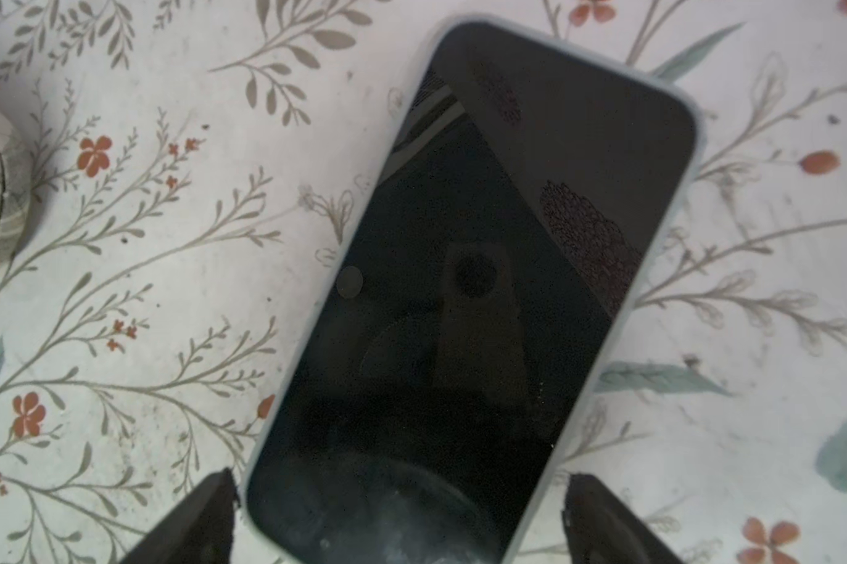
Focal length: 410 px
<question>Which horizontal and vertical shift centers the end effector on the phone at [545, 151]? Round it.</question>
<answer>4 centimeters right, then 6 centimeters up</answer>
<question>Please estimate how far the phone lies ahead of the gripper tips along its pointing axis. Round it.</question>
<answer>5 centimeters</answer>
